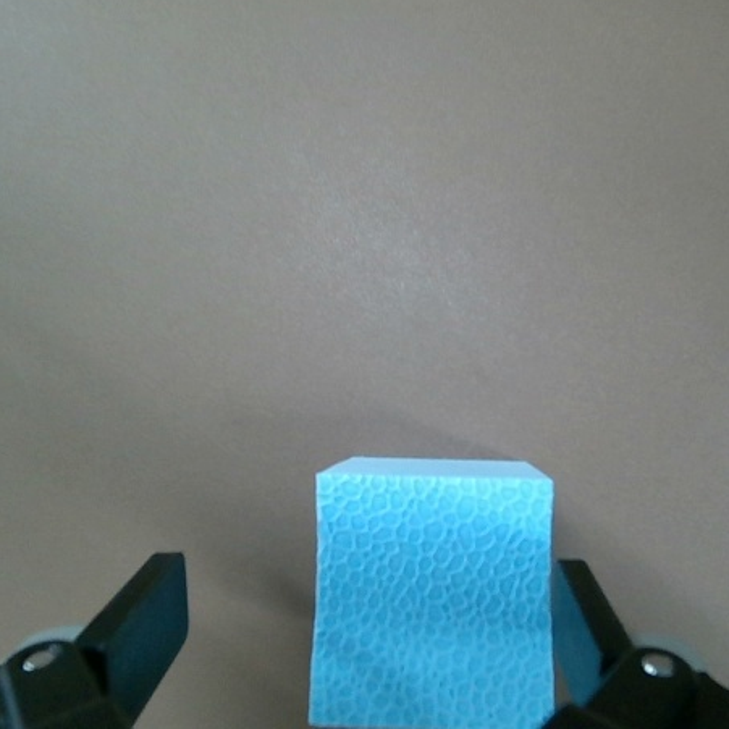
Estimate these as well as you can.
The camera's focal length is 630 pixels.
The sideways and vertical offset from the gripper's axis to the blue block at <435, 592> is 15 mm to the right and 0 mm down.
